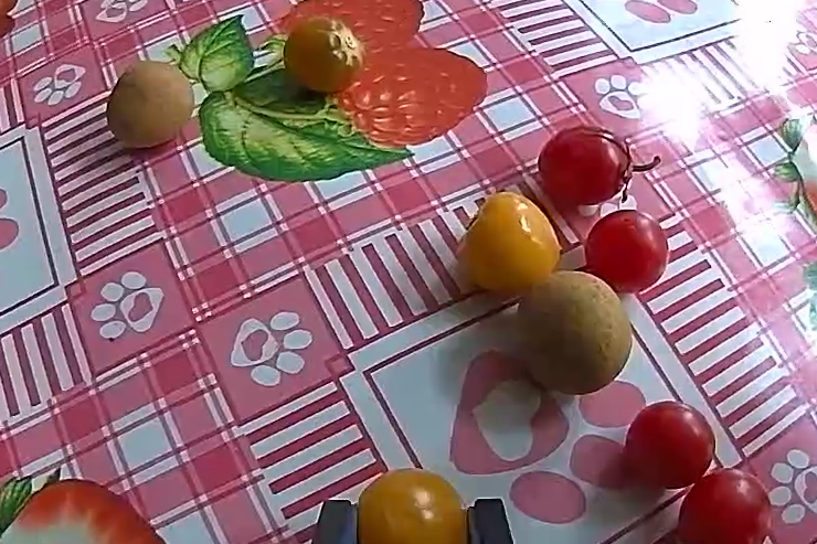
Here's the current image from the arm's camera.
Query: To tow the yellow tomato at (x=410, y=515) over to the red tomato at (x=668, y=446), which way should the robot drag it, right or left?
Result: right
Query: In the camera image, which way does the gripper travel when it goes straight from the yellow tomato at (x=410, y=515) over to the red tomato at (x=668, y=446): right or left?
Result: right
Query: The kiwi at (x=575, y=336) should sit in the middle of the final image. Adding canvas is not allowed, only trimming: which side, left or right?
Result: left
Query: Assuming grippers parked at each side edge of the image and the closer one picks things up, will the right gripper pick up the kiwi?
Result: yes
